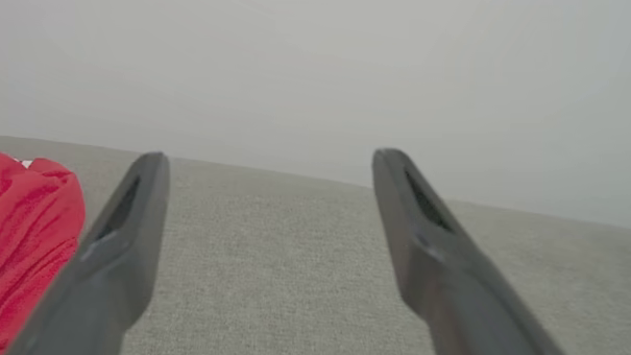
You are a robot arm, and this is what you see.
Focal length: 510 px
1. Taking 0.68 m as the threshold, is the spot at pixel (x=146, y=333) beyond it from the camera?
no
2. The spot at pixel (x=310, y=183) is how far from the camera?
I'd estimate 45.7 cm.
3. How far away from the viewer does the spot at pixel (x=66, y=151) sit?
Close to 44.5 cm.
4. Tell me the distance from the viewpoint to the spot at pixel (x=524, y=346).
I'd estimate 6.6 cm.
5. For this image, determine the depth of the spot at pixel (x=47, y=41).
The camera is 52.6 cm from the spot at pixel (x=47, y=41).
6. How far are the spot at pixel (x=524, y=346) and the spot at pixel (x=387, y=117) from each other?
Close to 57.5 cm.
